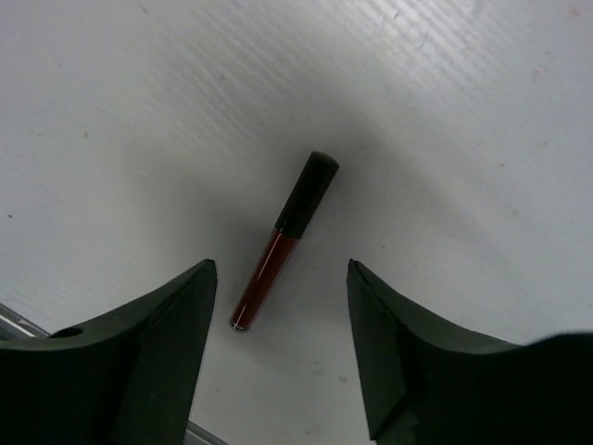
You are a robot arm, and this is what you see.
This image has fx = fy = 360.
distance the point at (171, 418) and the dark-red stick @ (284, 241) about 9.0cm
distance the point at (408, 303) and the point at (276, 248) about 8.3cm
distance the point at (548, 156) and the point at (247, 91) about 12.7cm
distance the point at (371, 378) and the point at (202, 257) about 11.5cm
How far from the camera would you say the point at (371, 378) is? about 10.3cm
